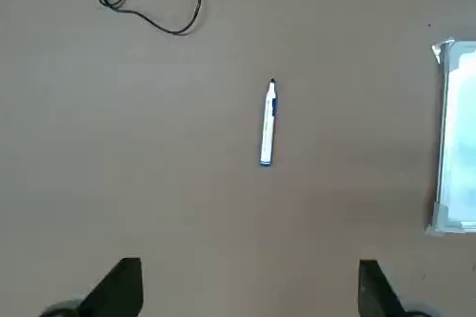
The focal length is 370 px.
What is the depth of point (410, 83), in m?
0.572
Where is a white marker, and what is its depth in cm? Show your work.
Location: (267, 123)
Opposite edges: (265, 166), (273, 78)
Span in pixels = sqrt((273 - 265)^2 + (166 - 78)^2) = 88 px
Physical span: about 13.8 cm
Distance from the camera = focal length * physical span / span in pixels = 370 * 13.8 / 88 = 58.0 cm
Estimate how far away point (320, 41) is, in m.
0.570
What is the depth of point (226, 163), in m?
0.593
